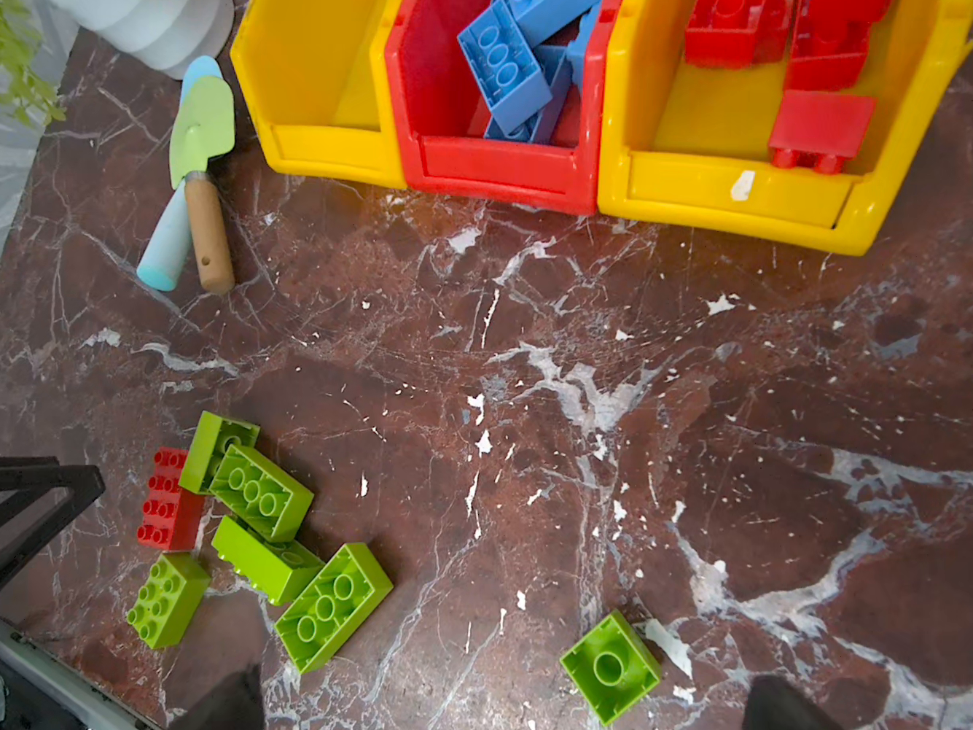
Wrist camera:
Input: Someone faces the lens and wants the red studded plastic brick at column 171, row 510. Starting from the small green brick at column 347, row 589, which way should they reach, their right or left? Format: JSON
Output: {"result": "right"}
Input: In a mirror-image copy of this picture, where would the small green brick at column 347, row 589 be relative to the red studded plastic brick at column 171, row 510: left or right? Format: JSON
Output: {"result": "left"}
